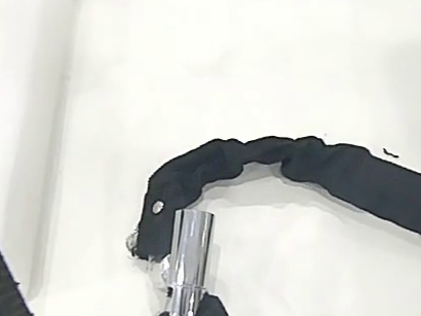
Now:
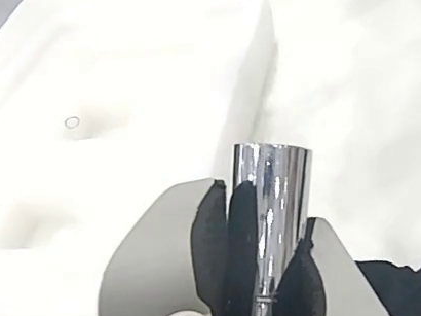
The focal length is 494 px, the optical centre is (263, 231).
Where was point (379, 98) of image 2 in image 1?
[194, 20]
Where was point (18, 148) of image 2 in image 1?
out of view
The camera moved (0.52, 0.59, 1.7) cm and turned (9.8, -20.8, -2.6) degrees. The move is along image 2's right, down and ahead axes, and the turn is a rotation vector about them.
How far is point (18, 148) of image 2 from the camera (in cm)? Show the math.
In image 1: out of view, so can't triangulate
Depth by eye ≈ 32.3 cm
